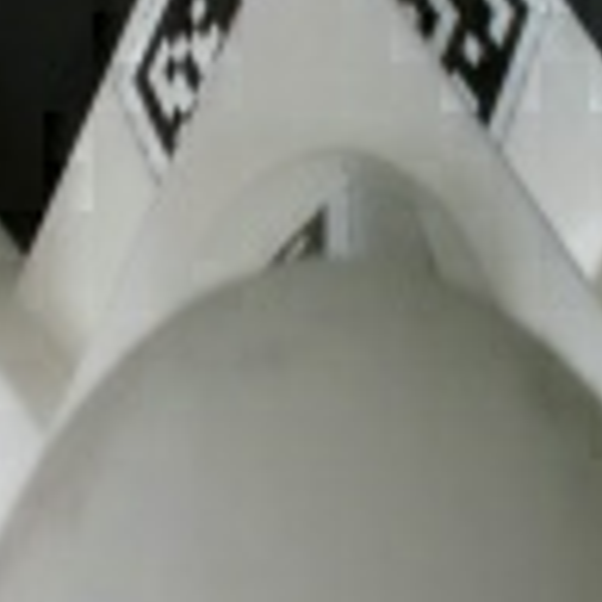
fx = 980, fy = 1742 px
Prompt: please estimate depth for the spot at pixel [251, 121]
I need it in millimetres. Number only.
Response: 122

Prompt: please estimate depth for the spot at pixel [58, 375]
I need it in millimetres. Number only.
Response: 176

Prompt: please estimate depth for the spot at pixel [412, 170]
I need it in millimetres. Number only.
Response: 121

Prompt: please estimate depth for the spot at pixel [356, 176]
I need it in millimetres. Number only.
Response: 116

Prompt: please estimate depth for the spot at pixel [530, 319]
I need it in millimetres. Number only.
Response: 124

